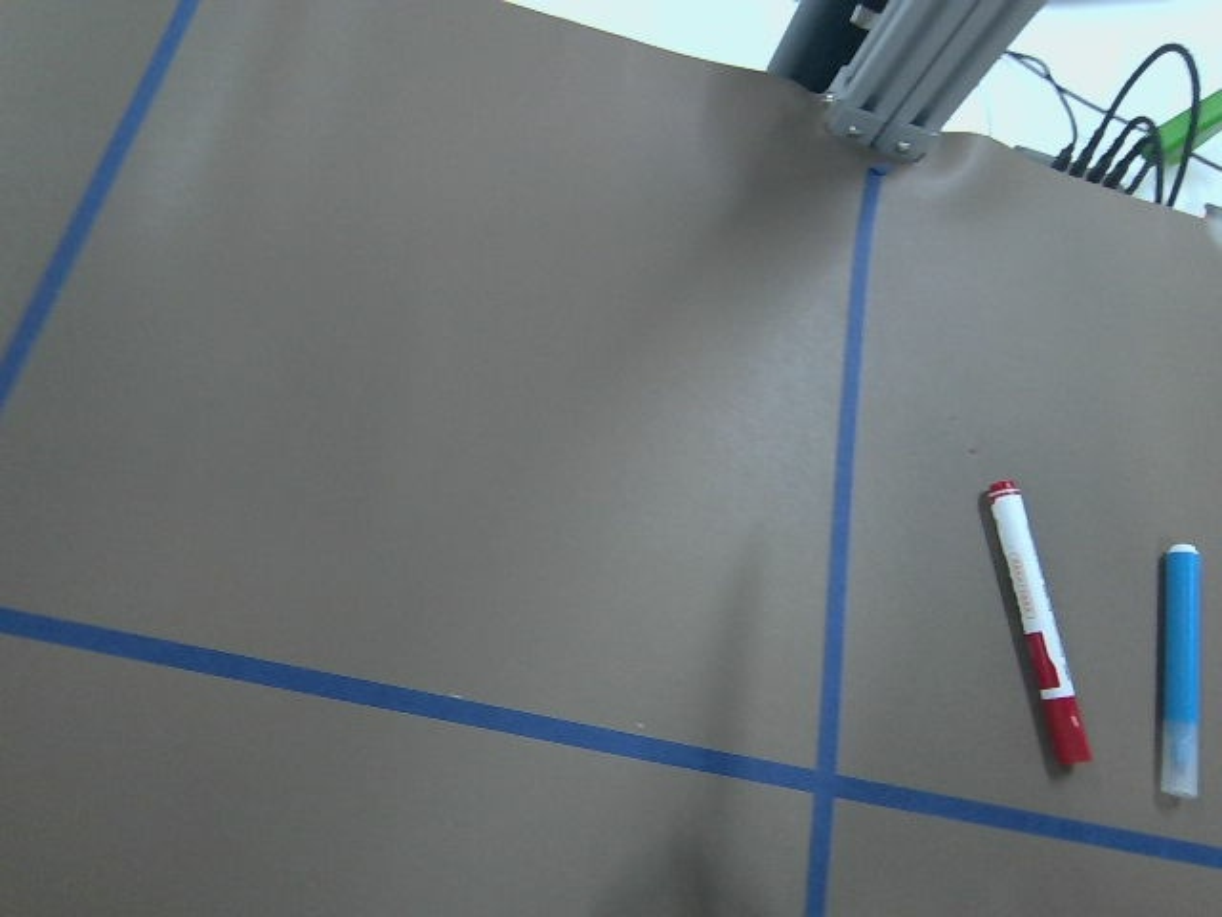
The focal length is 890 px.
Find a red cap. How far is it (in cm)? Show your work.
Location: (1066, 730)
Opposite edges: (1059, 698), (1075, 763)
Span in pixels = sqrt((1075 - 1059)^2 + (763 - 698)^2) = 67 px
Physical span ≈ 3.1 cm
Distance = focal length * physical span / span in pixels = 890 * 3.1 / 67 = 41.2 cm
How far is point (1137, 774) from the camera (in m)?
0.442
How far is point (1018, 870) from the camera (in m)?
0.412
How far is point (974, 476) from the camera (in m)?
0.480
